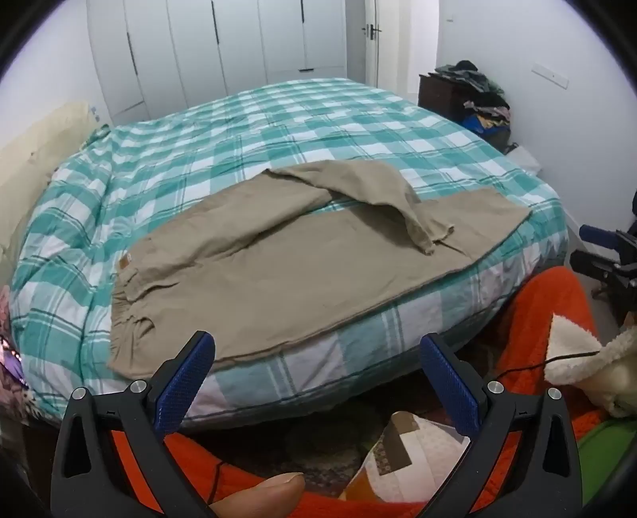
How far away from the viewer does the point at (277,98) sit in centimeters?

Roughly 109.9 cm.

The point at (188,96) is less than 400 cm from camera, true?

Yes.

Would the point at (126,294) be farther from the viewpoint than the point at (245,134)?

No.

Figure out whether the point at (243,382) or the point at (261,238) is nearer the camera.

The point at (243,382).

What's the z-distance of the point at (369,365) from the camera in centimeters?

Roughly 32.6 cm.

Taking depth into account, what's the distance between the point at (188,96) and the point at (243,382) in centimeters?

Roughly 239.1 cm.

